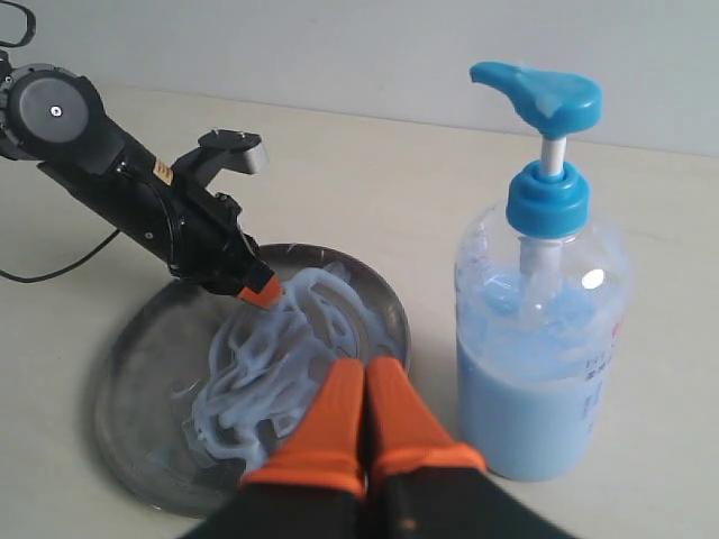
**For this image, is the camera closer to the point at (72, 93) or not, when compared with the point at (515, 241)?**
No

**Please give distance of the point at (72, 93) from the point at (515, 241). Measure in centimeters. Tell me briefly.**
It's about 27.0 centimeters.

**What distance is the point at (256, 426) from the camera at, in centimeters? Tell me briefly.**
About 40.8 centimeters from the camera.

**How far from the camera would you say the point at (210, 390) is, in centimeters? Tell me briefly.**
I'd say 43.4 centimeters.

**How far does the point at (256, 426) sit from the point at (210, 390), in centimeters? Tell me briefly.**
5.2 centimeters

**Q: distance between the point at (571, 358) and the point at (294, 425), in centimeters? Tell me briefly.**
Around 21.4 centimeters, point to point.

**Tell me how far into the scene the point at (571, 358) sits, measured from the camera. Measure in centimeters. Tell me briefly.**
Roughly 27.2 centimeters from the viewpoint.

